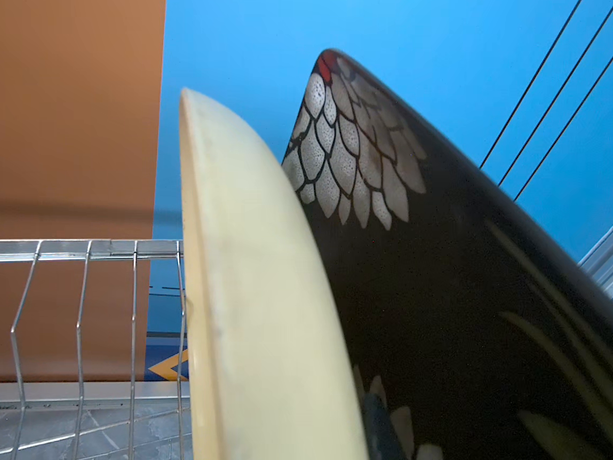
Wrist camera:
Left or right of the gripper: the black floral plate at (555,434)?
right
